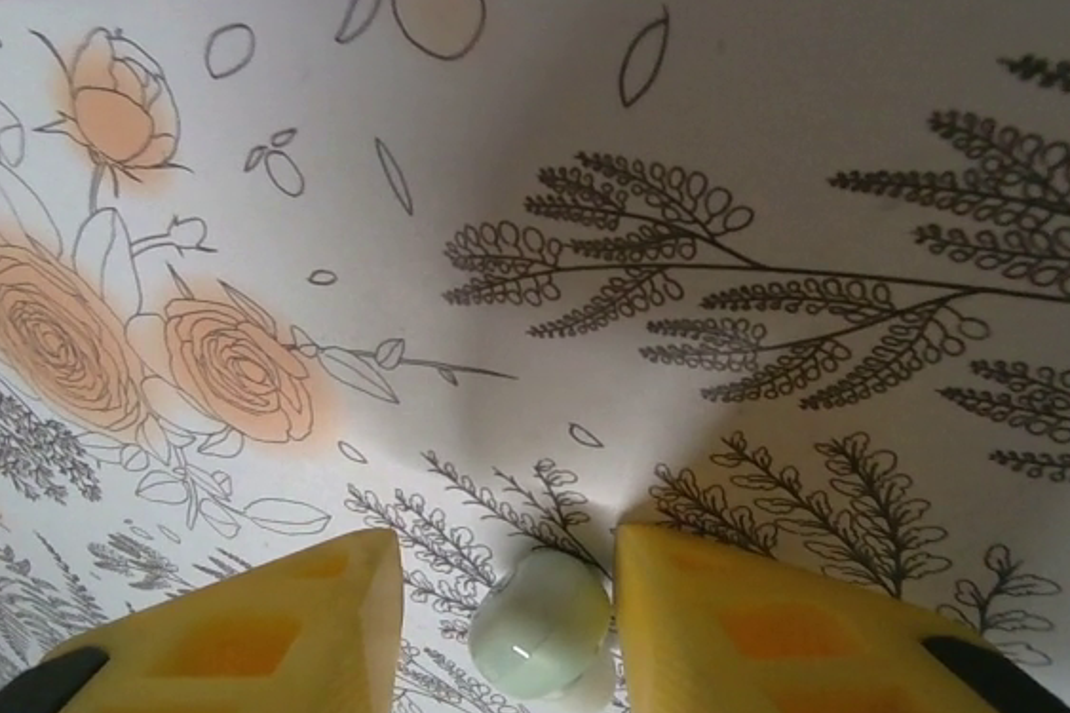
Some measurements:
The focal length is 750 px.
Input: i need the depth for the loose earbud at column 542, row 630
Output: 0.090 m.
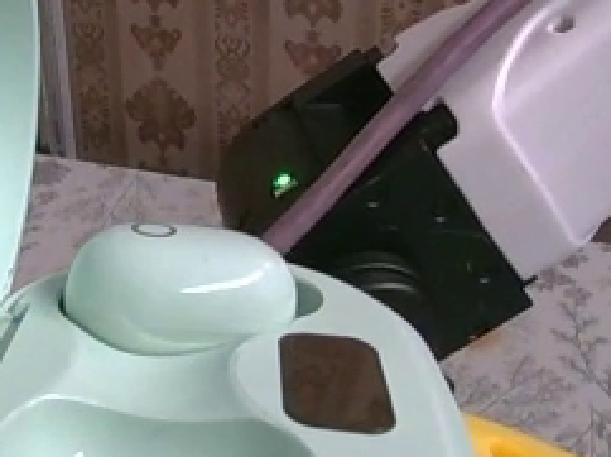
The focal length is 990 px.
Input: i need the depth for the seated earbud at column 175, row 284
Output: 0.082 m.
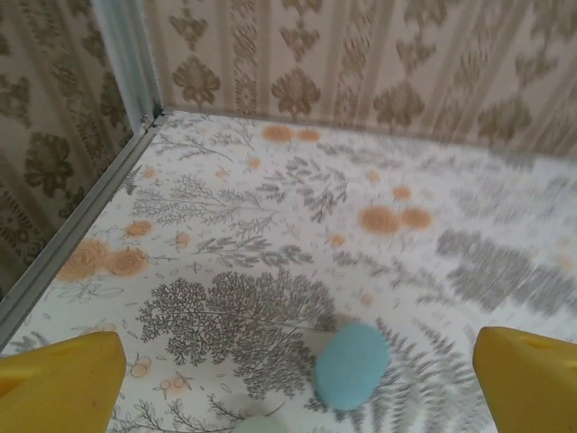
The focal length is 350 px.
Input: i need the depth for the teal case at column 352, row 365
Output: 0.234 m.
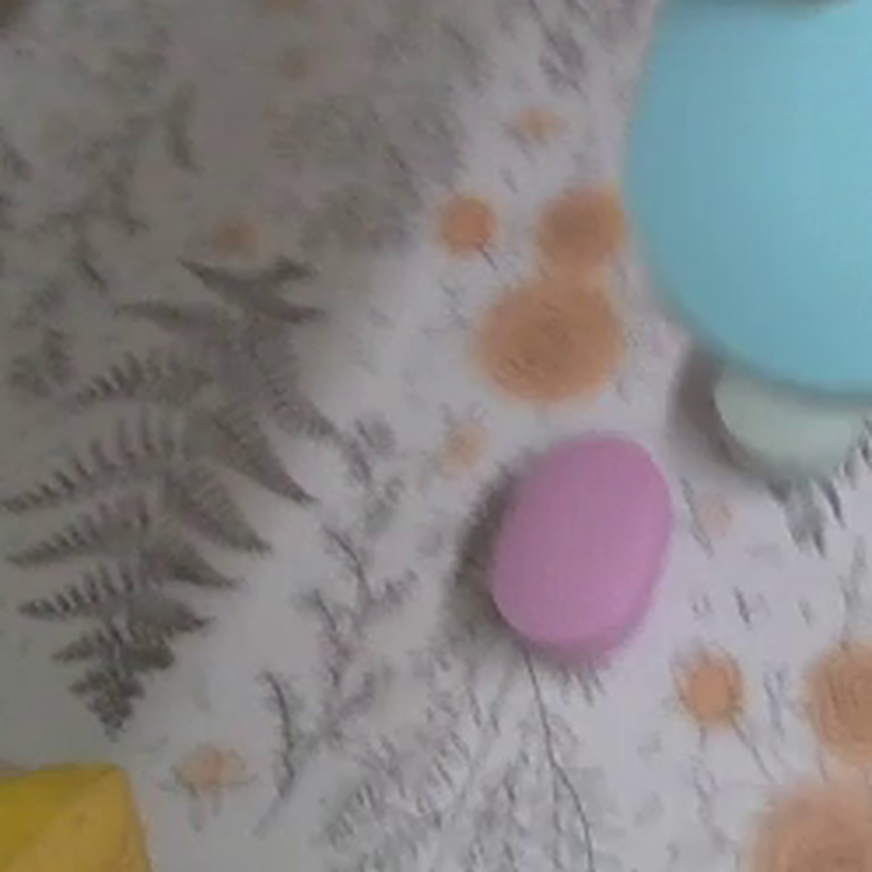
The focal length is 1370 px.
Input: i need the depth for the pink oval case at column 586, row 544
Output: 0.346 m.
